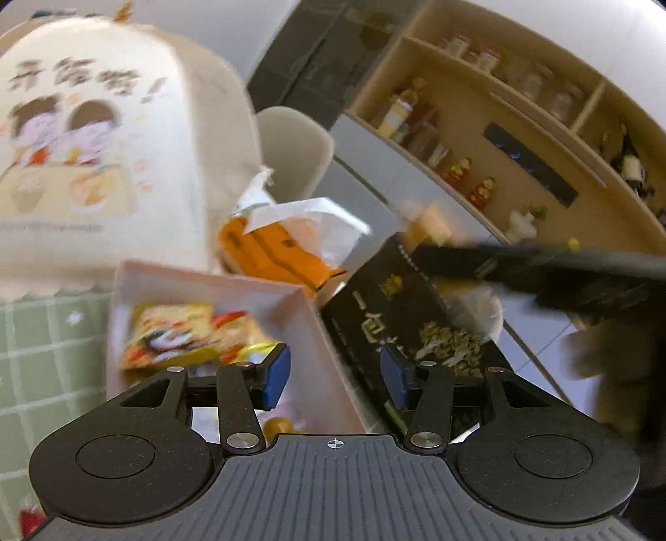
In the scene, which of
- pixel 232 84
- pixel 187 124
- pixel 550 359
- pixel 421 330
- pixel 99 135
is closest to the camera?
pixel 99 135

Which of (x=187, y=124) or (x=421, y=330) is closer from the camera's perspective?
(x=187, y=124)

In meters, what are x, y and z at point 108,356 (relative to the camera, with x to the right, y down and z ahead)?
(-0.147, 0.053, 0.158)

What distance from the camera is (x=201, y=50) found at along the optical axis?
0.38 metres

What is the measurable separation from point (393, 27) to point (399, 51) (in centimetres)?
16.5

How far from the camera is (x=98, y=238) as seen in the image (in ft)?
0.76

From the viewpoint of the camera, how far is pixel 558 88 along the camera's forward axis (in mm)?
859

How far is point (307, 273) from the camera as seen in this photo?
0.35m

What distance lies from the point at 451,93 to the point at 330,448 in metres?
1.52

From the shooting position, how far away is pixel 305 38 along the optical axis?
1.37 metres

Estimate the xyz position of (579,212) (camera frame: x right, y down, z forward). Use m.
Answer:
(0.982, -0.248, 0.942)

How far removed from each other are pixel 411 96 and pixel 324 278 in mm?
1274

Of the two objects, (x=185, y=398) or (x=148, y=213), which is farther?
(x=148, y=213)

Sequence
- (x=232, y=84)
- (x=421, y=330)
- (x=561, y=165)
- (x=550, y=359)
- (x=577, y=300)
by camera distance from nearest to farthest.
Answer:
(x=577, y=300) → (x=421, y=330) → (x=232, y=84) → (x=550, y=359) → (x=561, y=165)

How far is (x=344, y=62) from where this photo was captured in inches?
49.98

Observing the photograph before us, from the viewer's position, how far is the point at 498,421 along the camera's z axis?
0.202 feet

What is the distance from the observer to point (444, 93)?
1.20 metres

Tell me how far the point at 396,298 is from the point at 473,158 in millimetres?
1108

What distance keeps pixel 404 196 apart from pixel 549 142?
2.263 ft

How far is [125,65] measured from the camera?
8.14 inches

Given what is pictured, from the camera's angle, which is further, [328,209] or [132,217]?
[328,209]

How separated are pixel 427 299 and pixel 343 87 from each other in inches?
52.47

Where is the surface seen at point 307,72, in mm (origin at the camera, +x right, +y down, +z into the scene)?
(-140, -1072, 1393)
